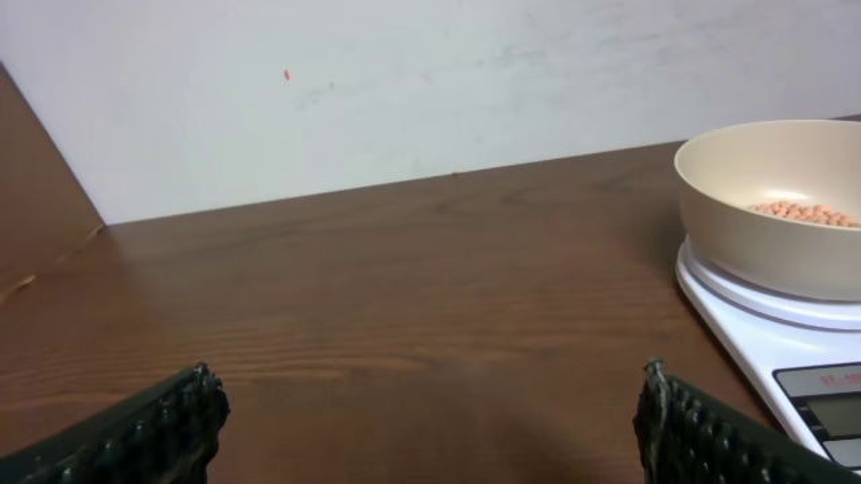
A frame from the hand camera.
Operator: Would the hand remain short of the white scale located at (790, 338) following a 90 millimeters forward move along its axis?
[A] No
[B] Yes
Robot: [B] Yes
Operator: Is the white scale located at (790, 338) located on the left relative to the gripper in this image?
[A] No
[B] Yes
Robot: [A] No
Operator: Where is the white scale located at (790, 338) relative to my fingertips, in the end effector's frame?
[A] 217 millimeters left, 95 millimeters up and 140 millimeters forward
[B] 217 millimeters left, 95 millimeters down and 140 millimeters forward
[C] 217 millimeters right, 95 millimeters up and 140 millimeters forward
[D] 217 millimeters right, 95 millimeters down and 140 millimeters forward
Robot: [D] 217 millimeters right, 95 millimeters down and 140 millimeters forward
